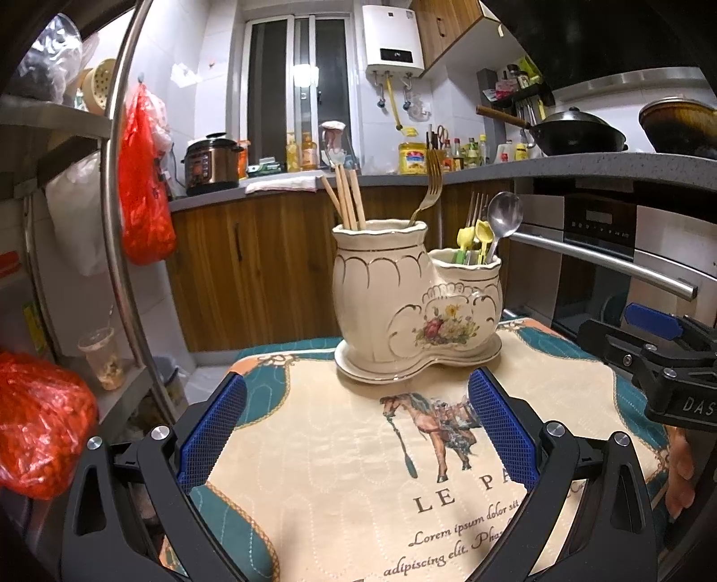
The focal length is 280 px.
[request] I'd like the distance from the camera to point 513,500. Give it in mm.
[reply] Approx. 122 millimeters
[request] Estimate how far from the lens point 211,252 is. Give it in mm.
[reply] Approx. 1008 millimeters
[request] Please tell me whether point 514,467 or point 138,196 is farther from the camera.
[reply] Point 138,196
